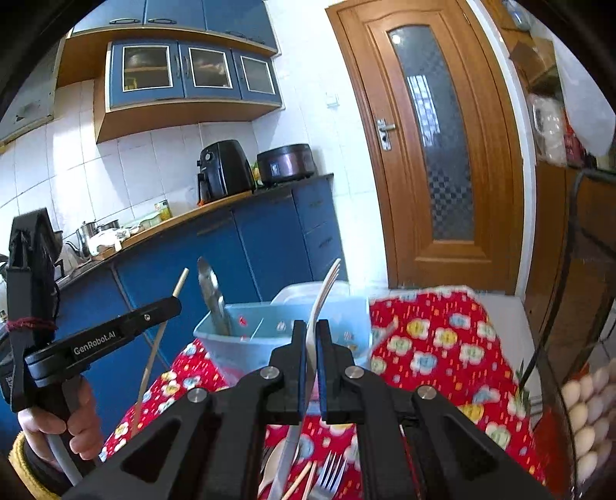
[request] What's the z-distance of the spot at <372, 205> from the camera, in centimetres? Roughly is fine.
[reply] approx. 133 centimetres
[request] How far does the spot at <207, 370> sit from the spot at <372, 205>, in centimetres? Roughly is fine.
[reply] approx. 124 centimetres
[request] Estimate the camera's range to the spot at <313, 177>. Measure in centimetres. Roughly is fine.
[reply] approx. 119 centimetres
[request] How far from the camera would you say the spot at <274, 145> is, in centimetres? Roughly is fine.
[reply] approx. 146 centimetres
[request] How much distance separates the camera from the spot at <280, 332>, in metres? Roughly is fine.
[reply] approx. 0.28 metres
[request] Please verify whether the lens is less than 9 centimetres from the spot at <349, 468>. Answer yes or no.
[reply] no
